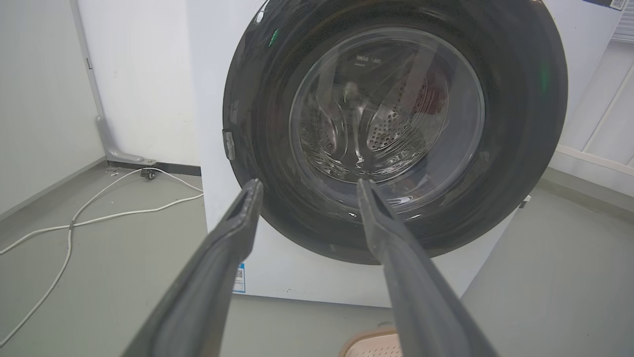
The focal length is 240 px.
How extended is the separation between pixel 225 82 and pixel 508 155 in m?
0.452

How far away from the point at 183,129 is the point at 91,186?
47.5 cm

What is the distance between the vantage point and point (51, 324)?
1.764ft

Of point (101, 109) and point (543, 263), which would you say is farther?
point (101, 109)

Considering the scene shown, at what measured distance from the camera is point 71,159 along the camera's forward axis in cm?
94.3

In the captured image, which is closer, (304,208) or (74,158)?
(304,208)

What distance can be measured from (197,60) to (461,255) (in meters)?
0.644

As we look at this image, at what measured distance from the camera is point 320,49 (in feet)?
1.116

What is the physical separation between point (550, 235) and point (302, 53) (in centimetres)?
123.4

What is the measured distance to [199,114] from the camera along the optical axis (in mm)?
393

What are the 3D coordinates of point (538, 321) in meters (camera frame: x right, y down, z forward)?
(0.613, 0.414, 0.633)

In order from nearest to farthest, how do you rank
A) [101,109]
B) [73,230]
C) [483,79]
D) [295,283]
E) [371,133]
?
1. [483,79]
2. [371,133]
3. [295,283]
4. [73,230]
5. [101,109]

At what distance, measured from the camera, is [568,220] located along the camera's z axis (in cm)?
105.6

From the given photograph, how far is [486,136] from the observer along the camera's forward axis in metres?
0.376

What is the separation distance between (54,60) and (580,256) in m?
2.047

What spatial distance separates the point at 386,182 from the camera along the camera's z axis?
0.490 m

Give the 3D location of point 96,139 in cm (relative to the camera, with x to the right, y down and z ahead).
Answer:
(-97.5, -14.1, 104.5)

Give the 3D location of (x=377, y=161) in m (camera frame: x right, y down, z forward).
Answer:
(0.121, -0.020, 0.479)

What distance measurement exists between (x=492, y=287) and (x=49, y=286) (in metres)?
1.277

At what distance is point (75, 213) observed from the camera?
878 mm

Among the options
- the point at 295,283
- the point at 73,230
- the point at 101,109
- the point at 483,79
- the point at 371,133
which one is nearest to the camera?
the point at 483,79

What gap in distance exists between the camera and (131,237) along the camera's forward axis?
81.2 centimetres

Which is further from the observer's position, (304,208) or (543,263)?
(543,263)
